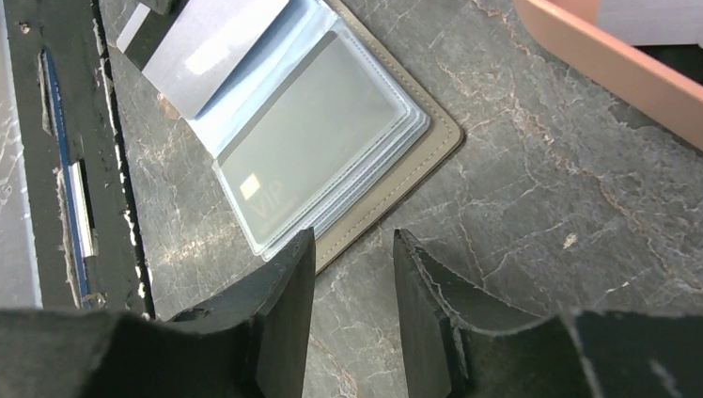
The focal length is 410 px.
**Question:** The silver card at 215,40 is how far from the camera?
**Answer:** 7.4 inches or so.

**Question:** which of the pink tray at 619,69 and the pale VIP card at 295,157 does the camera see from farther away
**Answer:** the pale VIP card

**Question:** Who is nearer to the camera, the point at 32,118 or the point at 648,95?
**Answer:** Closer: the point at 648,95

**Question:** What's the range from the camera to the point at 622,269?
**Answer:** Looks like 5.0 inches.

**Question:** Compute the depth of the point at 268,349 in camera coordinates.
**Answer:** 2.8 inches, roughly.

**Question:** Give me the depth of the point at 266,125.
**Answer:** Depth: 7.3 inches.

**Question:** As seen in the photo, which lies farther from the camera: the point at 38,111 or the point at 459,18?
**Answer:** I think the point at 38,111.

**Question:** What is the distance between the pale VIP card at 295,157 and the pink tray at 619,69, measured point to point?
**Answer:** Close to 4.7 inches.

